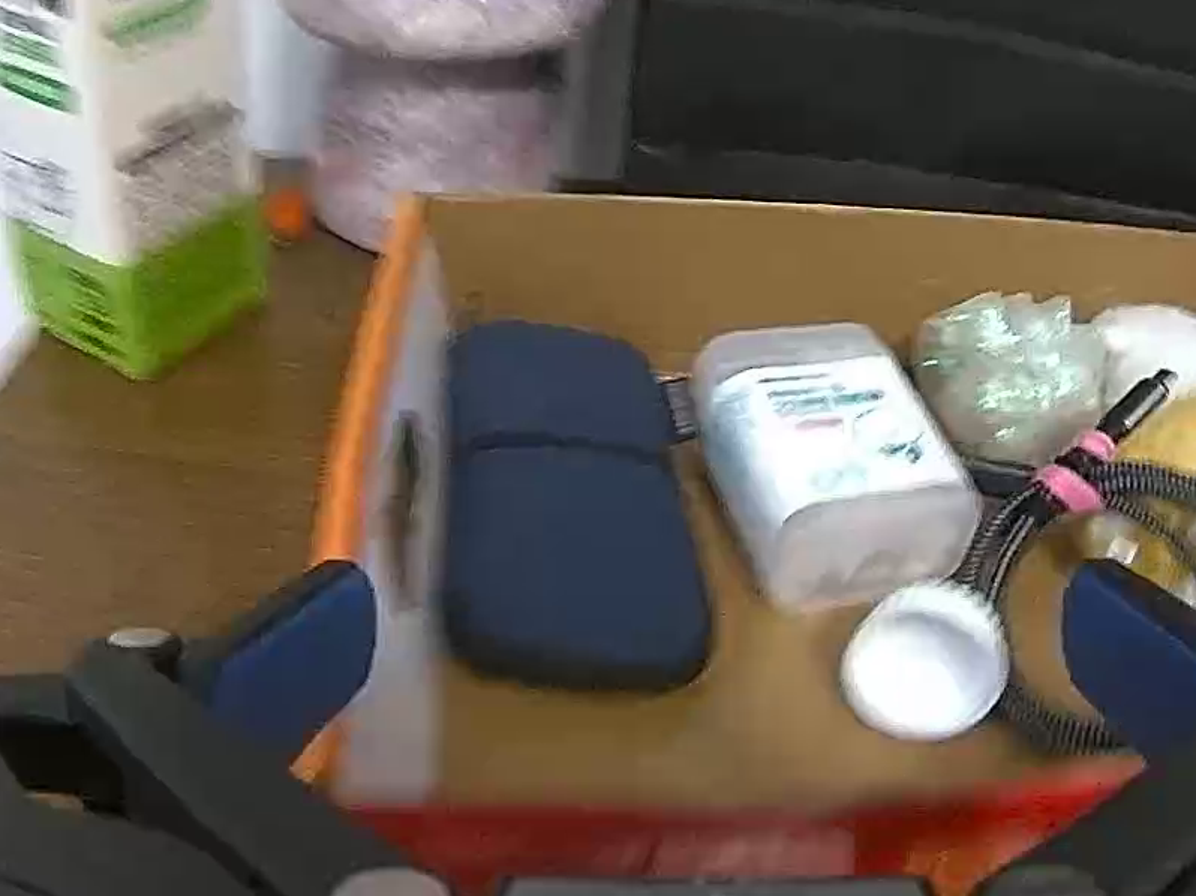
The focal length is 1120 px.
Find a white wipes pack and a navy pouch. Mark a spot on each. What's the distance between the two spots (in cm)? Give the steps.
White wipes pack: at (826, 456), depth ≈ 30.9 cm
Navy pouch: at (571, 508), depth ≈ 29.2 cm
Gap across the image ≈ 7.0 cm
Depth gap = 30.9 − 29.2 = 1.7 cm
Distance = √(gap across the image² + depth gap²) = √(7.0² + 1.7²) = 7.2 cm
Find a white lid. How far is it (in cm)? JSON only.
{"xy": [923, 666], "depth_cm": 27.7}
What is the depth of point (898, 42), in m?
0.406
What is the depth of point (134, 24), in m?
0.300
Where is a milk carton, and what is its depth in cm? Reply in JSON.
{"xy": [114, 104], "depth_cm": 30.4}
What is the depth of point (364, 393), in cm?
26.0
